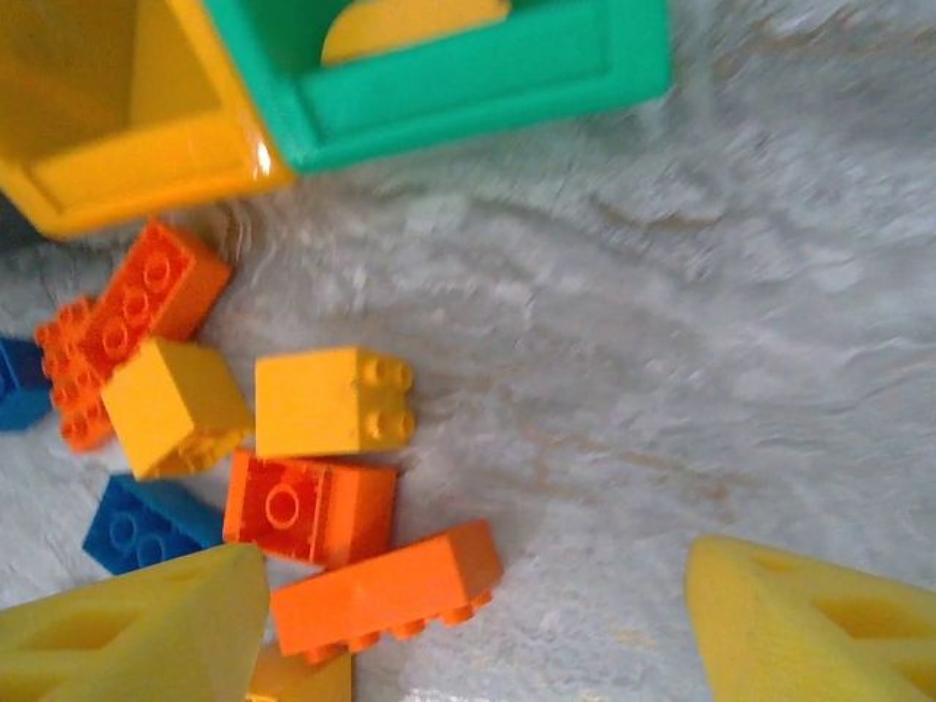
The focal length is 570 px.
What's the distance from my viewpoint to the orange brick at pixel 443,576, in meters? Digits only.
Answer: 0.154
How far is the small blue brick at pixel 148,522 from where the fingertips are, in meters? Digits only.
Answer: 0.166
In image space from the wrist cam, does the gripper go up or down toward the orange brick at pixel 443,576?
Answer: down
What lateral correction lines the TCP up with the orange brick at pixel 443,576, in meters?
Answer: 0.008 to the left
